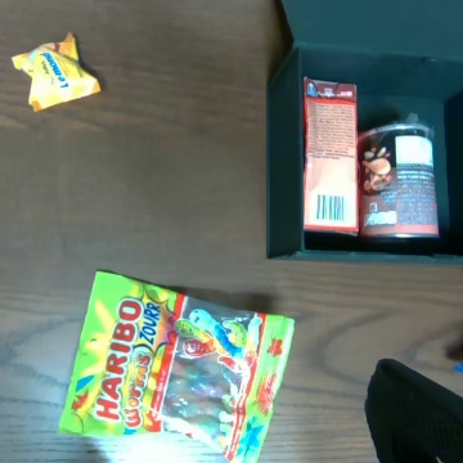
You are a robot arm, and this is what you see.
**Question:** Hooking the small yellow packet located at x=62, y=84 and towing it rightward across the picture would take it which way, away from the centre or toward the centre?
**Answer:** Toward the centre

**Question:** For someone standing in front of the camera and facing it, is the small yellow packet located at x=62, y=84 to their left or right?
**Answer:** Right

